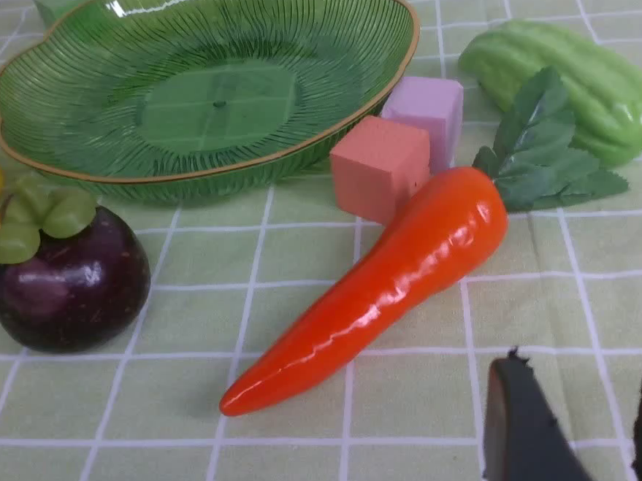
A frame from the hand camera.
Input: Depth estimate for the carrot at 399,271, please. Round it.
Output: 26 centimetres
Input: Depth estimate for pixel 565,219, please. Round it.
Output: 31 centimetres
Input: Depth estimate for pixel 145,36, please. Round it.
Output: 47 centimetres
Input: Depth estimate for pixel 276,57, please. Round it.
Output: 46 centimetres
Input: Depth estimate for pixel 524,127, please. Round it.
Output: 29 centimetres
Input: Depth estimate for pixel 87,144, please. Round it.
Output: 40 centimetres
